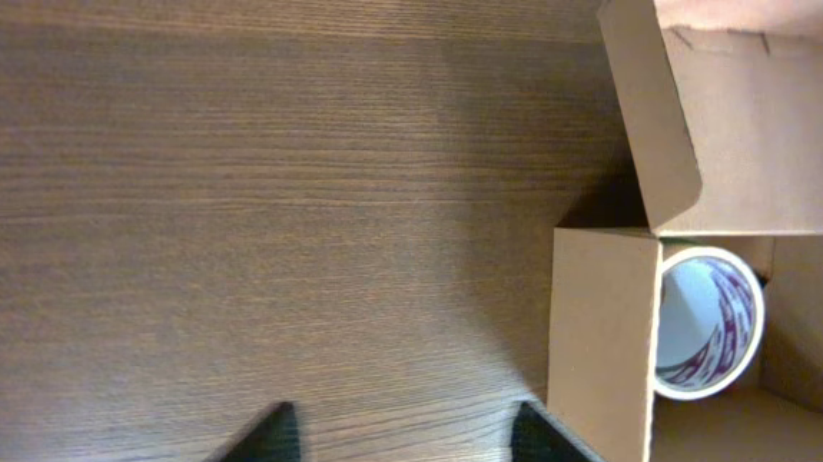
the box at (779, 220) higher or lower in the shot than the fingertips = higher
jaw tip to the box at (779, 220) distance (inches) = 9.7
